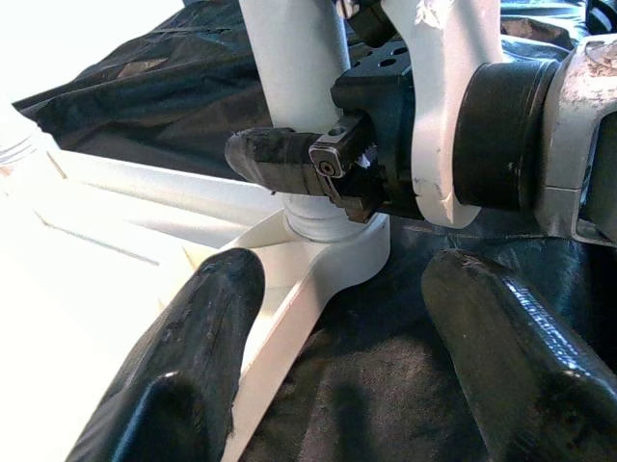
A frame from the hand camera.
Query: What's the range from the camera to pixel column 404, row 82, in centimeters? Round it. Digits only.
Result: 12
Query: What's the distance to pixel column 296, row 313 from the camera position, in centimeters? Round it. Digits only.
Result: 17
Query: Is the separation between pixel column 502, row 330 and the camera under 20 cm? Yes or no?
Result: yes
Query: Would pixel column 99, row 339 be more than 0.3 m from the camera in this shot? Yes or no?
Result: no
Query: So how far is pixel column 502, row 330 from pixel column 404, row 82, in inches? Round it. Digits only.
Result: 3
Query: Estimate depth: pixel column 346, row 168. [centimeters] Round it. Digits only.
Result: 13
